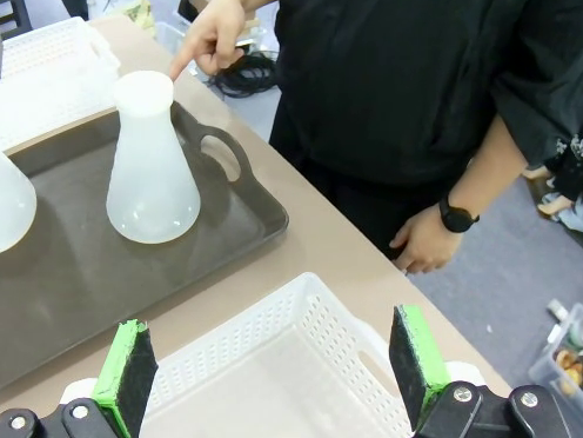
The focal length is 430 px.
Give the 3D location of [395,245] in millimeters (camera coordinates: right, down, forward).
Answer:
(168, 42, 675)

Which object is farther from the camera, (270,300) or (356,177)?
(356,177)

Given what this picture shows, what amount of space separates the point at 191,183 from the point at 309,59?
24.1 centimetres

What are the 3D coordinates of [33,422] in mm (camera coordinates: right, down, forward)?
(-63, 50, 83)

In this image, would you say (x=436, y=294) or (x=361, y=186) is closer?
(x=361, y=186)

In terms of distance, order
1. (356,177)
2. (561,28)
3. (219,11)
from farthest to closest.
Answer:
(356,177) > (219,11) > (561,28)

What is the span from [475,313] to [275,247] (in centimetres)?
120.1

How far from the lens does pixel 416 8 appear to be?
1.377 feet

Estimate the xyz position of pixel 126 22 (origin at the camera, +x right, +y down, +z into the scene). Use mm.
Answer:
(-331, -402, 764)

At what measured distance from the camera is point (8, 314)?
14.18 inches

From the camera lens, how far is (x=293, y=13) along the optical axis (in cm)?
53.3

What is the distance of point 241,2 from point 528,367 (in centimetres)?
145.6

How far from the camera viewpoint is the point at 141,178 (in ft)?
1.258

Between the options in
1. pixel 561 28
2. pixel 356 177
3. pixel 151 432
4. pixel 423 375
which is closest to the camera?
pixel 423 375

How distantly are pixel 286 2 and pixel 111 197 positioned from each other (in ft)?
1.163

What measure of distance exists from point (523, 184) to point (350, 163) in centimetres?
169.1

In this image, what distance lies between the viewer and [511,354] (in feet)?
4.358

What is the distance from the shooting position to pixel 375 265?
478 millimetres

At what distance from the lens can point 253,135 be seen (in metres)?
0.583

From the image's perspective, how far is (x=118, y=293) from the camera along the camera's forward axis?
0.401m

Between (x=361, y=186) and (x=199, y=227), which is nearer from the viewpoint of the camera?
(x=199, y=227)

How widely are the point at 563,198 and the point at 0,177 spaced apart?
6.810ft

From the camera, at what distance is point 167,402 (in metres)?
0.346
